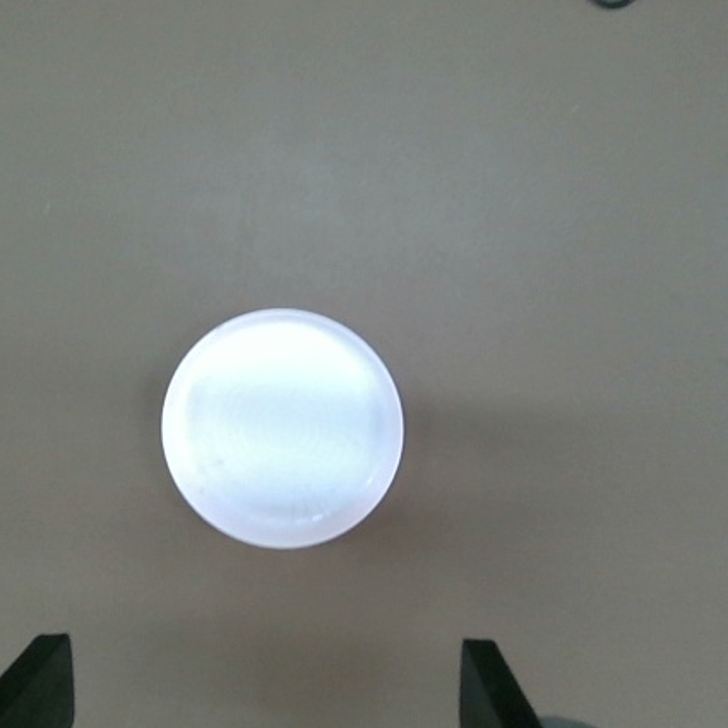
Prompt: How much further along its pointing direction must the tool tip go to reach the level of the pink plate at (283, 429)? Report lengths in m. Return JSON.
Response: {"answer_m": 0.361}

